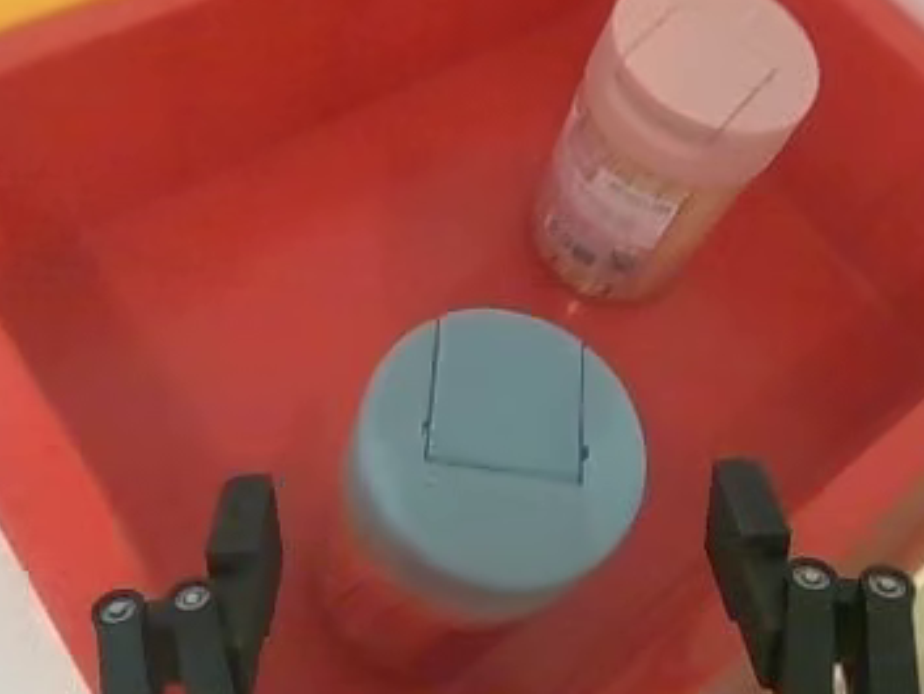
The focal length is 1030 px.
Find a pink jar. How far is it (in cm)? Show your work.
Position in the image: (700, 82)
Opposite edges: (576, 94), (747, 180)
Apparent size = √((747 − 576)² + (180 − 94)²) = 191 px
Actual size ≈ 4.4 cm
Distance = focal length × actual size ÷ apparent size = 1030 × 4.4 ÷ 191 = 23.7 cm
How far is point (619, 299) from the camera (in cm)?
28.2
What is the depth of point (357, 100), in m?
0.297
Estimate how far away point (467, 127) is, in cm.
30.8
